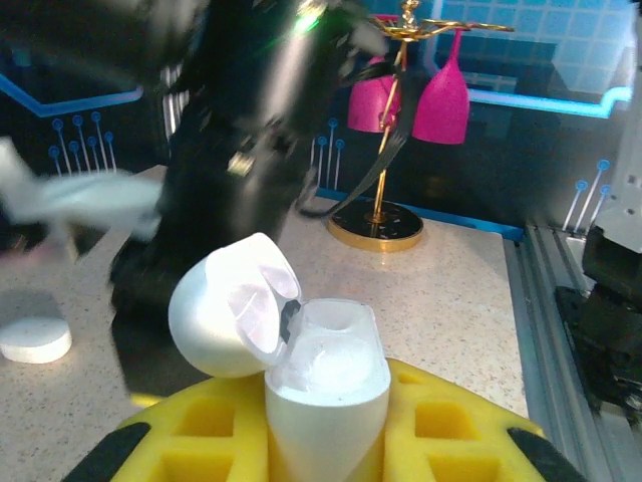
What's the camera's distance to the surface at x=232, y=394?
7.2 cm
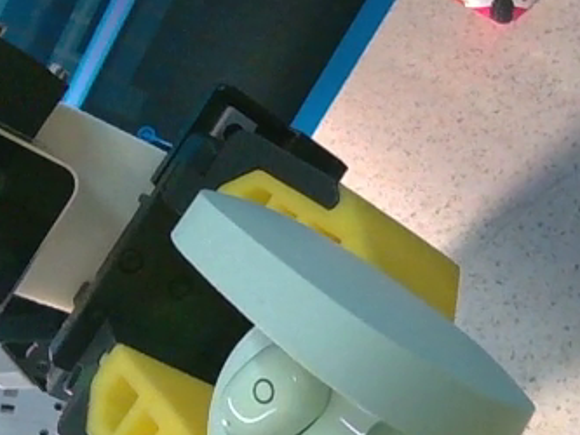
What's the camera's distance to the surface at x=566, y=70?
43.8 cm
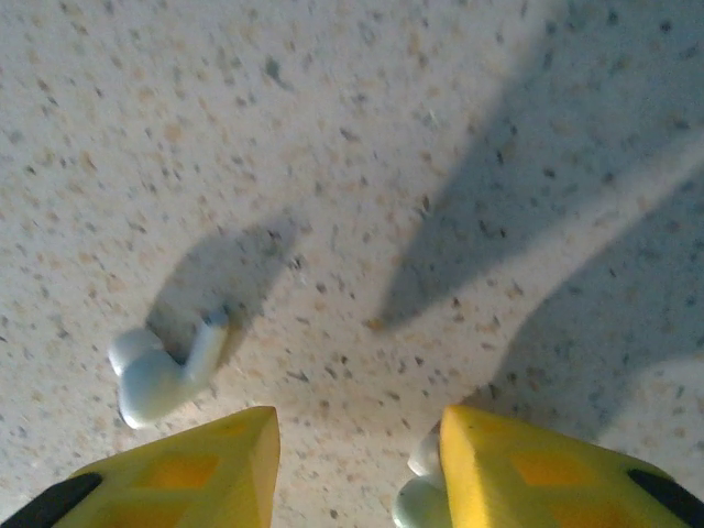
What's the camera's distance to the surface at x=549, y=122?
8.1 cm
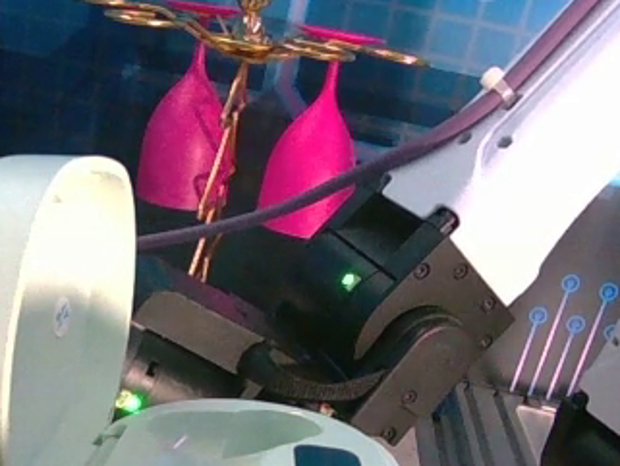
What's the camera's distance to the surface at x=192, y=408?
9.5 cm
